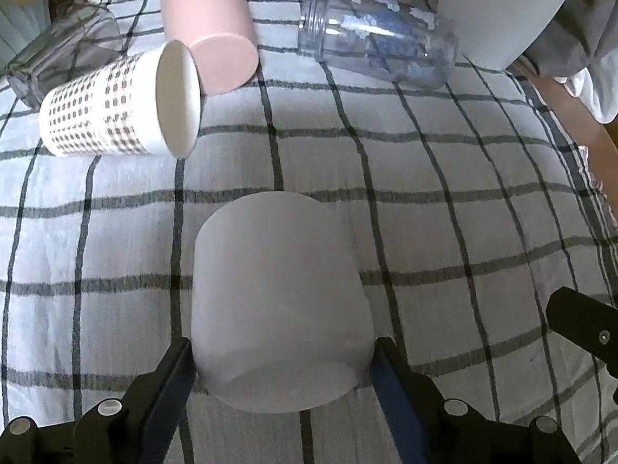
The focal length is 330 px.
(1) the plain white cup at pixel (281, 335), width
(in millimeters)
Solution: 59
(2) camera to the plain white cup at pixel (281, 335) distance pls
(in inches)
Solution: 4
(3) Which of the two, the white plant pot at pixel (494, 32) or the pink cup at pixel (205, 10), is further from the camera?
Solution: white plant pot
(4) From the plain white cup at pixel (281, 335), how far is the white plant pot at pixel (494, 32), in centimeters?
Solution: 37
